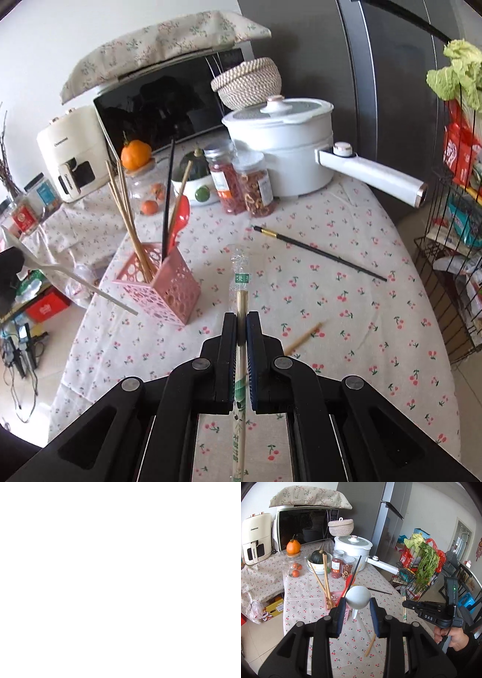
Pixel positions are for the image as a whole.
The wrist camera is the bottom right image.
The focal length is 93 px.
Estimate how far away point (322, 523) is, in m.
0.540
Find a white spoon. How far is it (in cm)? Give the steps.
Location: (358, 597)
Edges: (349, 607), (366, 587)
Apparent size = sqrt((366 - 349)**2 + (607 - 587)**2) = 26 px
Real size ~ 3.7 cm
Depth = focal length * real size / apparent size = 93 * 3.7 / 26 = 13.2 cm
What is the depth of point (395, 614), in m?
0.384
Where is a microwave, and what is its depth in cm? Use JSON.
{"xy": [306, 527], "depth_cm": 45.7}
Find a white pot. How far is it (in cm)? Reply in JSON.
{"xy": [352, 548], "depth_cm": 45.9}
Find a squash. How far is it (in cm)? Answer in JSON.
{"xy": [317, 556], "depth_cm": 46.2}
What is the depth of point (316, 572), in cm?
46.9
